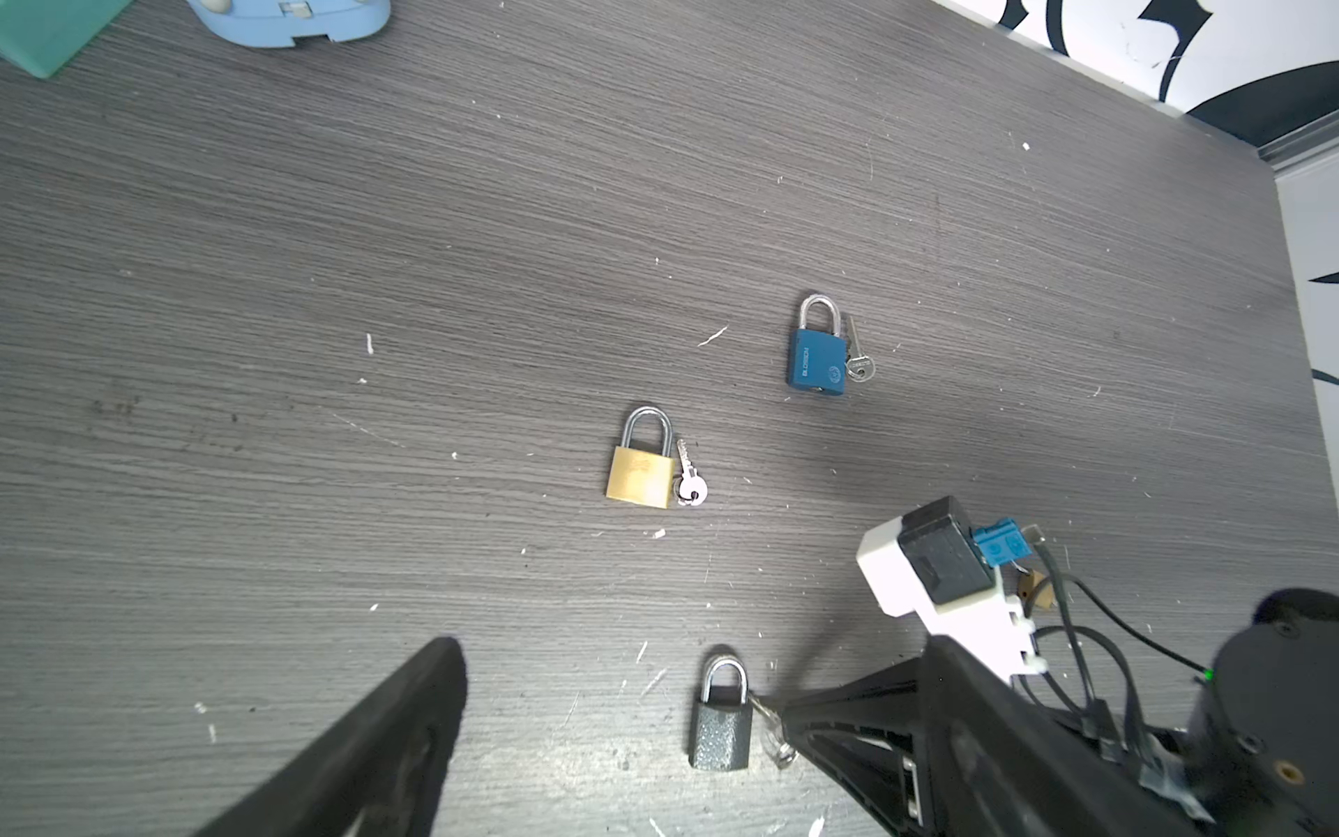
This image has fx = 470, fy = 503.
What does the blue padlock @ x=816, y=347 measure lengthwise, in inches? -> Roughly 2.6 in.
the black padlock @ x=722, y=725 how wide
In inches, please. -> Roughly 1.2 in.
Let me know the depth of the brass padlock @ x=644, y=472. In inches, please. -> 10.2 in or so.
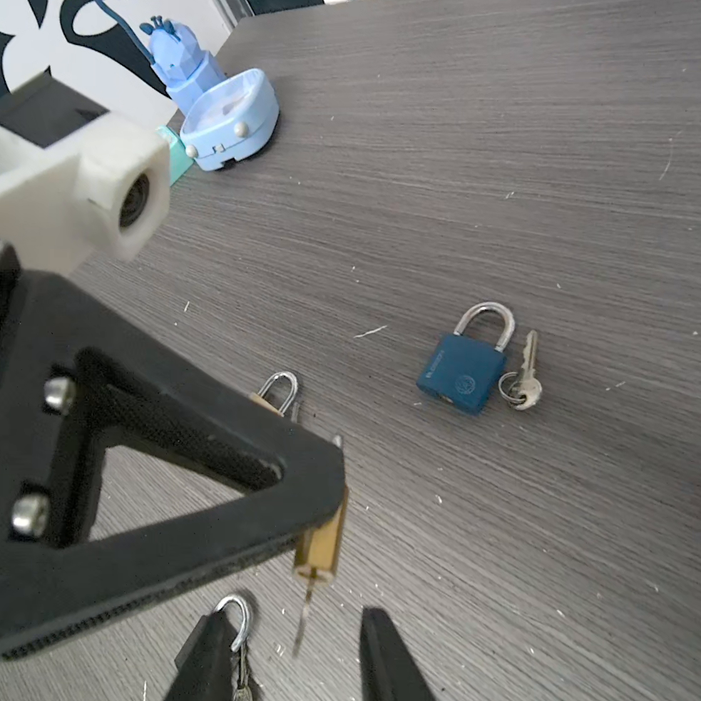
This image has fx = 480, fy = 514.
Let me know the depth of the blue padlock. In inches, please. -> 10.4 in or so.
